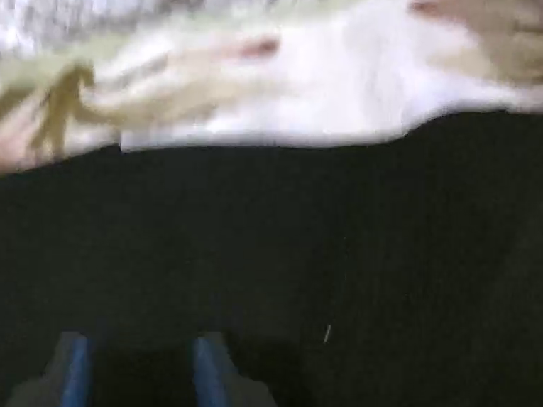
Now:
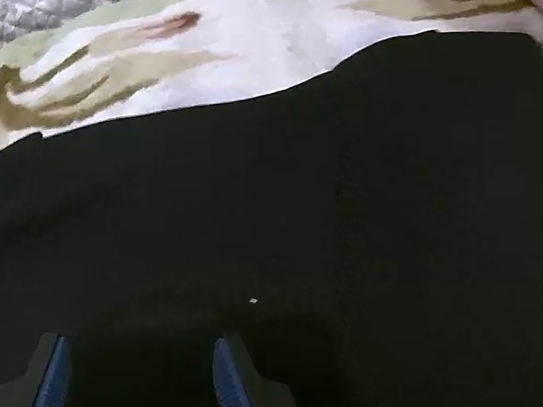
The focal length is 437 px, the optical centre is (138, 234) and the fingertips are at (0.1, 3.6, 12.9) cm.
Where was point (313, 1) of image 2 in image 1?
[391, 46]
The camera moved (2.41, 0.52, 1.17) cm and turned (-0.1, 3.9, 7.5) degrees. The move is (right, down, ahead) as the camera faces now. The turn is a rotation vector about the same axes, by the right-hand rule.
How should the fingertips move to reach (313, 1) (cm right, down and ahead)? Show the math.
Same point in image 1: (391, 46)
Lens distortion: too large to triangulate
Depth by eye ≈ 24.7 cm
Right of the camera ≈ 11.8 cm
Down from the camera ≈ -15.8 cm
From the fingertips = (right, down, depth) − fingertips = (11.8, -15.8, 24.7) − (0.1, 3.6, 12.9) = (11.7, -19.4, 11.8) cm
Between the fingers? no
